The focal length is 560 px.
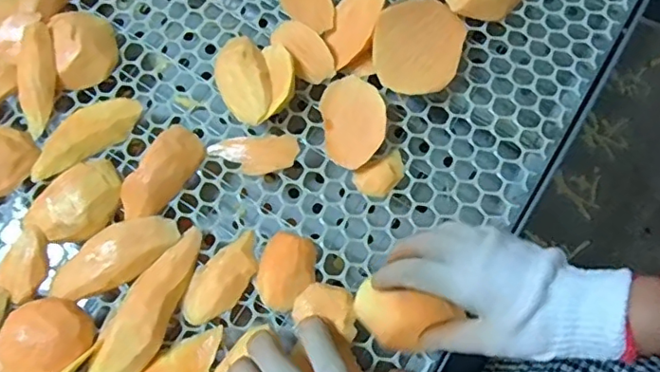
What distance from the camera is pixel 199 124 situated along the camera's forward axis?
0.501 m

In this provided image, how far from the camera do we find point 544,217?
4.300 feet

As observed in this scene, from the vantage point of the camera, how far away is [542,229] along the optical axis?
130.6cm

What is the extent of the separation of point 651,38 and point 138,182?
4.599ft

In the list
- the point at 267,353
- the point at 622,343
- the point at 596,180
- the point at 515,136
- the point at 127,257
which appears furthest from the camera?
the point at 596,180

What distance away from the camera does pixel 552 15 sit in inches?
21.04

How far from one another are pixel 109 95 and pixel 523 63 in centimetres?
37.6

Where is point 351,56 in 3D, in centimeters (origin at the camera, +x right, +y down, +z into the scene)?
(1.9, -11.4, 49.3)

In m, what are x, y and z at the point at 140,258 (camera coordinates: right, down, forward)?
(-0.153, 0.058, 0.452)

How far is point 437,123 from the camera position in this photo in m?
0.500

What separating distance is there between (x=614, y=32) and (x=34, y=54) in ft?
1.706

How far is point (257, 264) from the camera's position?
45.9cm

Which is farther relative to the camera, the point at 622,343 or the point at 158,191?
the point at 158,191

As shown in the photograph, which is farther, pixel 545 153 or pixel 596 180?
pixel 596 180

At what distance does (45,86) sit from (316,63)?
235 millimetres

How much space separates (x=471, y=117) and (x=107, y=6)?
1.151 ft

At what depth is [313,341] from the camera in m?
0.405

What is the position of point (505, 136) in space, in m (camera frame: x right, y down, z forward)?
(0.155, -0.044, 0.495)

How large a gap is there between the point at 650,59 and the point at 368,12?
3.938ft

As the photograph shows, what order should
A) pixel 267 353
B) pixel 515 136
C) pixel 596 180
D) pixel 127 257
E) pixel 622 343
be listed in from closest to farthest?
pixel 622 343 < pixel 267 353 < pixel 127 257 < pixel 515 136 < pixel 596 180

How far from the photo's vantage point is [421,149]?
1.626ft

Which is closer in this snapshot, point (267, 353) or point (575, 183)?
point (267, 353)

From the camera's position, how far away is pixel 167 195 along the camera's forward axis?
0.476 metres
